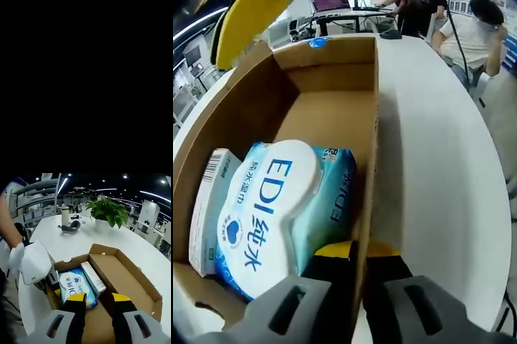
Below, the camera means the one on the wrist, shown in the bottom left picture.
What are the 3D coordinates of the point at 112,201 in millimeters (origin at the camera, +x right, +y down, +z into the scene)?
(1959, -4653, 4409)

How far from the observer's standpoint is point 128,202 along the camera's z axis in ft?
12.76

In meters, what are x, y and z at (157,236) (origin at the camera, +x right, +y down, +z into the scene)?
(2.535, -0.837, 1.684)

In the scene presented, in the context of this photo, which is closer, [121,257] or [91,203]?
[121,257]

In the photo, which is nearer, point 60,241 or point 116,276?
point 116,276

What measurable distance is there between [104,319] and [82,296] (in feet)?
0.55

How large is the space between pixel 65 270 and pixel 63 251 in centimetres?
18.8

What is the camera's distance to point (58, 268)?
23.1cm

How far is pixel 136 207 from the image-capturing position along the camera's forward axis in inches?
142.29

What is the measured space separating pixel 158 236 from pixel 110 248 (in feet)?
9.77

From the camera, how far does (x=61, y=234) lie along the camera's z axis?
0.58 metres

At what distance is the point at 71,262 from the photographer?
24.6cm

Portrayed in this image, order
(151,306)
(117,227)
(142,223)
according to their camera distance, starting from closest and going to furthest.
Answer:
1. (151,306)
2. (117,227)
3. (142,223)

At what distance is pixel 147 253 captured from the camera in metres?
0.46

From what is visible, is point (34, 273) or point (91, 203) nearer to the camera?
point (34, 273)

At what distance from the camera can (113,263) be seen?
10.66 inches

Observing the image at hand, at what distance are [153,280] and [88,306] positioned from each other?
38.1 cm

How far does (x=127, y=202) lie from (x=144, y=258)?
6249 millimetres

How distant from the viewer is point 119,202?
4228 millimetres

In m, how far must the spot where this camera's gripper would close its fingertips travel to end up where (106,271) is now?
0.09

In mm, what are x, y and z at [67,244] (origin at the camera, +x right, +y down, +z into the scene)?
(-113, -88, 462)

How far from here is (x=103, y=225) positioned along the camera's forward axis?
56.0 cm

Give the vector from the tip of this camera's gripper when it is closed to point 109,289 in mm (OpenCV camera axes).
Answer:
(33, 28, 60)

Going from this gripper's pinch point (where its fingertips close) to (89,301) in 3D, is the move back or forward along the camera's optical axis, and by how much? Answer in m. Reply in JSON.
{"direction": "forward", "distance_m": 0.052}

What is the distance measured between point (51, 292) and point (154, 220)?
5.63 meters

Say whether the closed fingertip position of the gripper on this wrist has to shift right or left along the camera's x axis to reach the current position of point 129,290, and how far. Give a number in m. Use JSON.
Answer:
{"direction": "right", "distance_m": 0.095}

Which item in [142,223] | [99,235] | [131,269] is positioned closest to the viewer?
[131,269]
